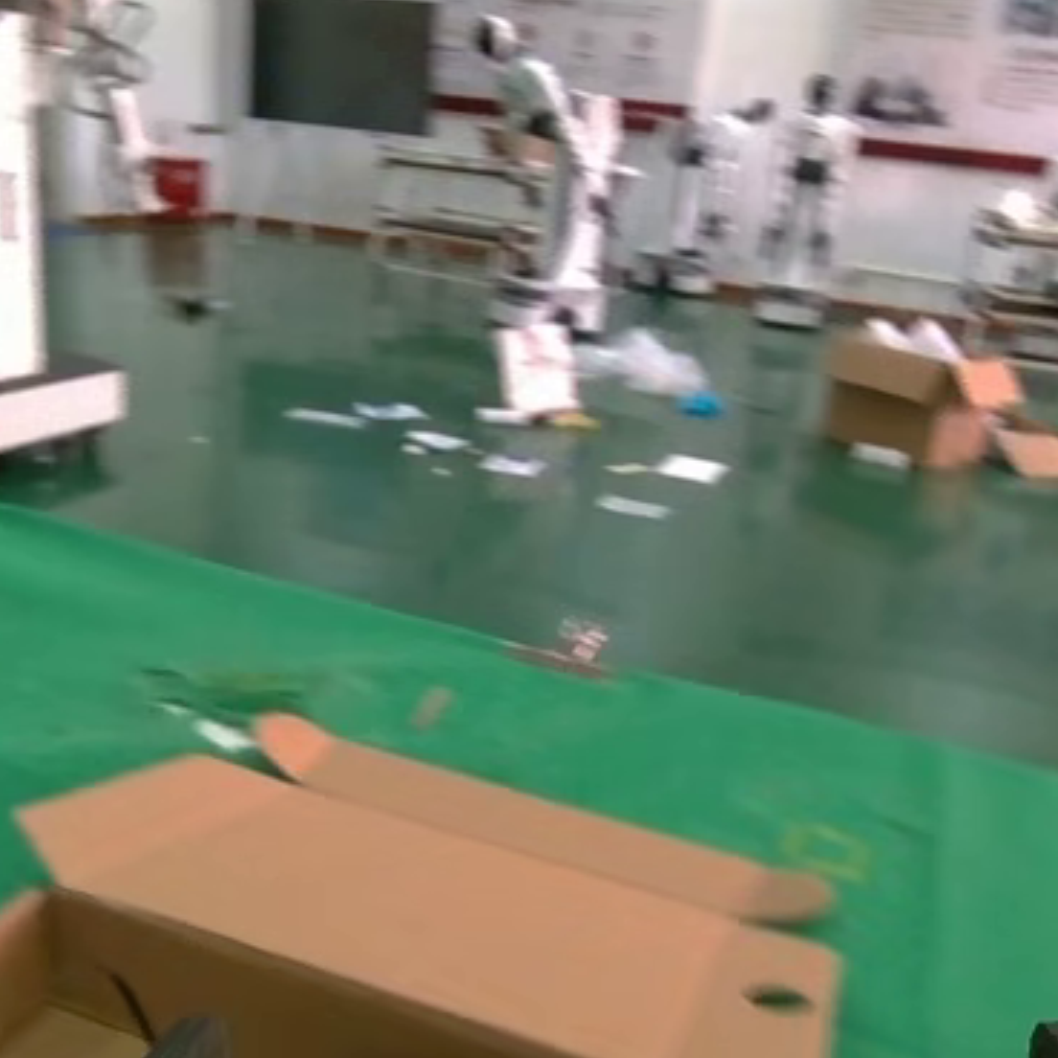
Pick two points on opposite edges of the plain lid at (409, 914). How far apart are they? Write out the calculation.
Physical span ≈ 32.0 cm
Opposite edges: (49, 800), (827, 1047)
Span in the image = √((827 − 49)² + (1047 − 800)²) = 816 px
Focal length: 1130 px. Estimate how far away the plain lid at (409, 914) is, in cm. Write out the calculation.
Distance = focal length × physical span / span in the image = 1130 × 32.0 / 816 = 44.3 cm
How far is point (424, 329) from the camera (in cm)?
501.5
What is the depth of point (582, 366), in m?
4.71
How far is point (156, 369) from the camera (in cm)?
403.3
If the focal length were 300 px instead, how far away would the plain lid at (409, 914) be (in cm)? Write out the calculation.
Distance = focal length × physical span / span in the image = 300 × 32.0 / 816 = 11.8 cm
